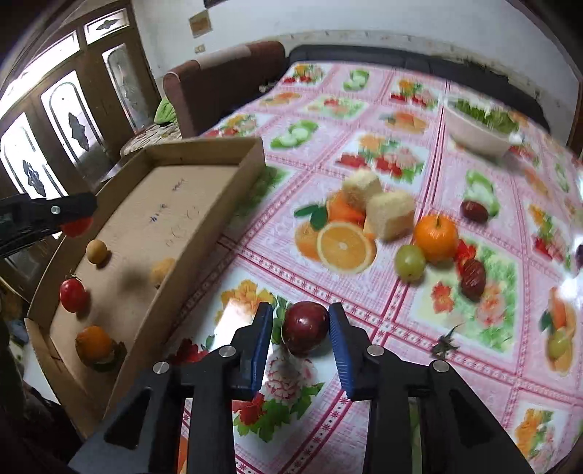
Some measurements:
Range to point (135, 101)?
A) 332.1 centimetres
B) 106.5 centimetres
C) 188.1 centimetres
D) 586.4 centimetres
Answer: C
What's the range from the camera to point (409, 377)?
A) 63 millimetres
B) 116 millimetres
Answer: A
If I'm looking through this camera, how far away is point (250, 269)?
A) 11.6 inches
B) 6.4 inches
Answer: B
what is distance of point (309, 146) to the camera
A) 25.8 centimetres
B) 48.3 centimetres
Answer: A
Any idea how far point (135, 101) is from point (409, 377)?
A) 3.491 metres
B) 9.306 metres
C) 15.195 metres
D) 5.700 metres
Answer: A
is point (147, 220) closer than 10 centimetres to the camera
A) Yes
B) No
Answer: B
